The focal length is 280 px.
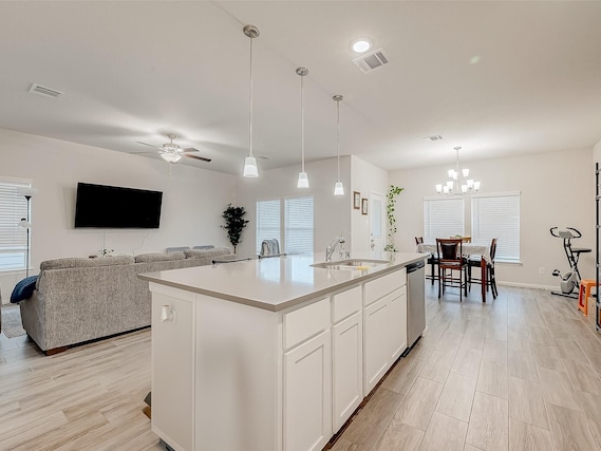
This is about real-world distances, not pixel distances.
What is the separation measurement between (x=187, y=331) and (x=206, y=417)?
1.41 ft

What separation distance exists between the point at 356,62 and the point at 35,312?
158 inches

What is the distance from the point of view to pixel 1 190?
4613 mm

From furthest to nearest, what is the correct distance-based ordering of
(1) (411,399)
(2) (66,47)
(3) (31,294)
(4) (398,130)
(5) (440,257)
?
(5) (440,257), (4) (398,130), (3) (31,294), (2) (66,47), (1) (411,399)

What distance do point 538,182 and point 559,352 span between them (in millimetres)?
4033

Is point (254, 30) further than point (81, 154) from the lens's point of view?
No

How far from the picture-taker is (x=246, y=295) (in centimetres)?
132

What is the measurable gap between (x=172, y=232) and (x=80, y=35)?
475 centimetres

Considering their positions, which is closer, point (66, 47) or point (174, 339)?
point (174, 339)

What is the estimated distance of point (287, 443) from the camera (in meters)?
1.26

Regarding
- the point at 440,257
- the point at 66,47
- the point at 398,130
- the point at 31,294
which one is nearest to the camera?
the point at 66,47

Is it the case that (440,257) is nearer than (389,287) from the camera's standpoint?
No

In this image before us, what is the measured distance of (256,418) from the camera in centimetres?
127

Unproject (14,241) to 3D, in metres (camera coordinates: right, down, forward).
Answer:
(-4.54, 0.25, 4.75)

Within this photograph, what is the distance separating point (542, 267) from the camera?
5.27 meters

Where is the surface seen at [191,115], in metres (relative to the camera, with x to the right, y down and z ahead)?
(-1.41, -1.44, 3.78)

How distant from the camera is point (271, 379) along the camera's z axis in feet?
3.99

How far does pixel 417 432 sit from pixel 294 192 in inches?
212

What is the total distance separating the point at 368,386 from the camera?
1973 mm

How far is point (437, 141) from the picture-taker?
4.64 m

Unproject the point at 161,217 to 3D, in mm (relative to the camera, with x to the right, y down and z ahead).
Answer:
(-3027, -185, 6345)

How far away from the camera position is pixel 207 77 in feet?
9.29

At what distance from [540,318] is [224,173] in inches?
278
